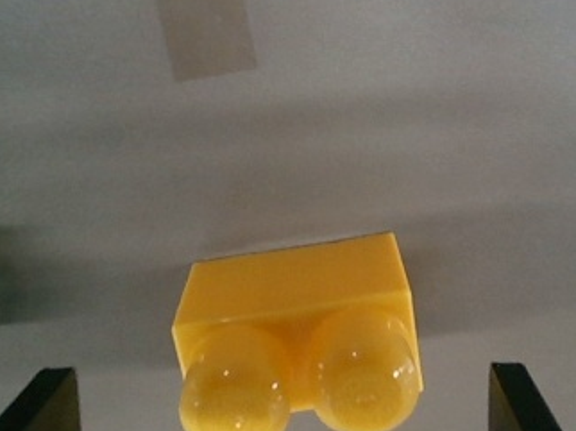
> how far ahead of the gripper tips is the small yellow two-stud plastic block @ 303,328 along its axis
About 0.8 in, forward only.
